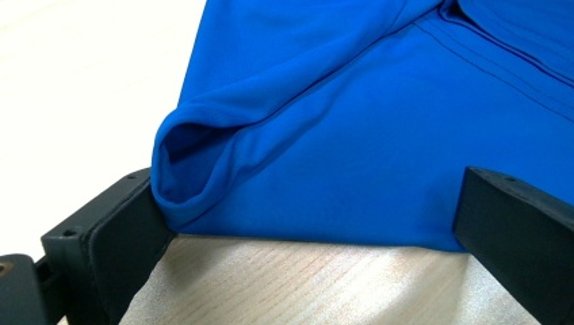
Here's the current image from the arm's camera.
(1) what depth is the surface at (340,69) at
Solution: 0.110 metres
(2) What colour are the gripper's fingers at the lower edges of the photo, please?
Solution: The gripper's fingers are black.
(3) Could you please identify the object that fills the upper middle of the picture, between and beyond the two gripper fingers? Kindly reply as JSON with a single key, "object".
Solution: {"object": "fabric"}
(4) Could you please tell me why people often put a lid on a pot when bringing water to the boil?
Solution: A lid keeps heat and steam in, so the water boils sooner and less energy is used.
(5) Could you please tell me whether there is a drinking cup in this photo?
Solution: No, there isn't.
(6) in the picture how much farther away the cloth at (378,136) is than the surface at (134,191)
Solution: 0.029 metres
